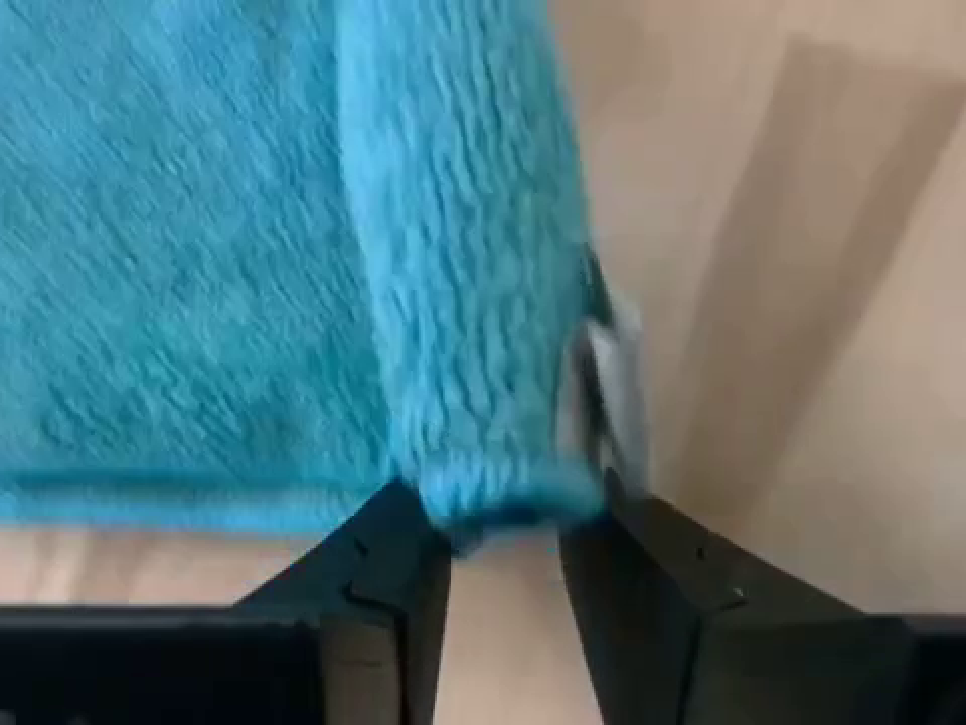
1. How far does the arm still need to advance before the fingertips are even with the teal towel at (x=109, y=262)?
About 2.7 centimeters, forward only.
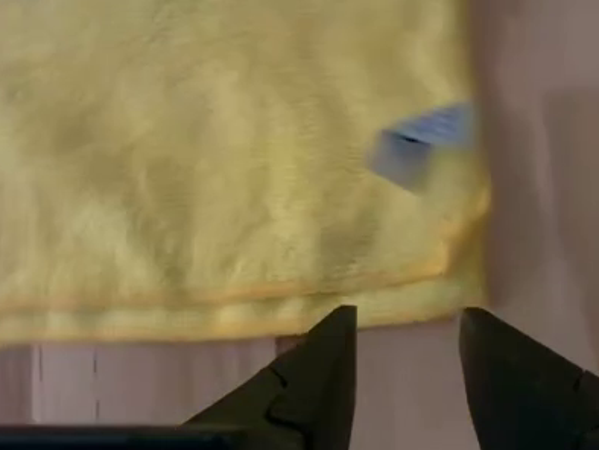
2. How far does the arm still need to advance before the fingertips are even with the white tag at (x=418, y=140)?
About 6.0 centimeters, forward only.
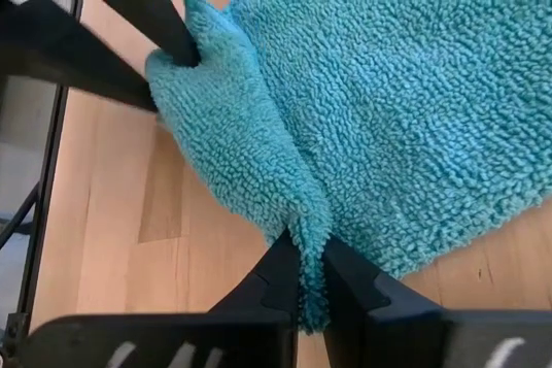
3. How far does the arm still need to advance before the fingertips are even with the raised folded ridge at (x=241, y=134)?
About 2.4 centimeters, forward only.
